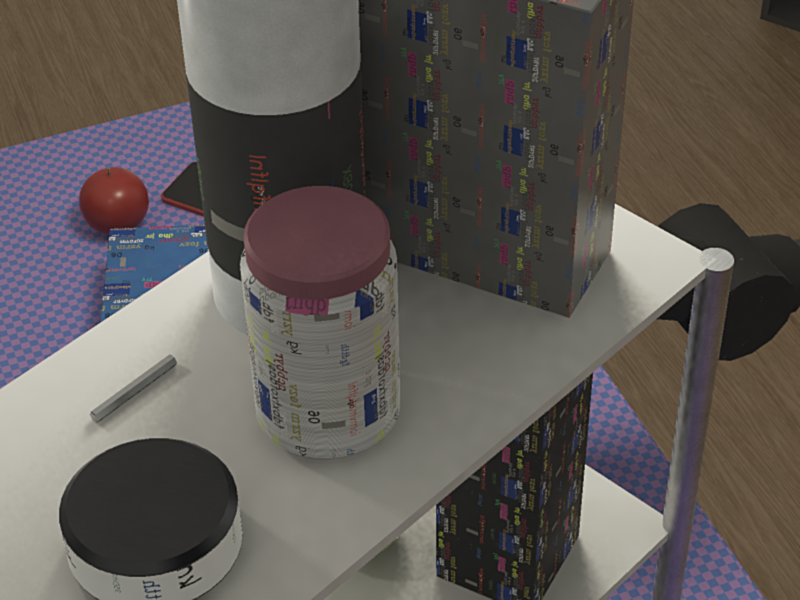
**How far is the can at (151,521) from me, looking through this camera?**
0.80 m

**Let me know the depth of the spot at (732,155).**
3.03 m

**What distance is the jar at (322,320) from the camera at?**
0.80 m

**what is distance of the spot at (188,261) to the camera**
1.63 m

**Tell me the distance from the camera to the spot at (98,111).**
3.15 m

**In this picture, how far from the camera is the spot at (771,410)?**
2.58 m

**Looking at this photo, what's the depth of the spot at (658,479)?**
1.50 m

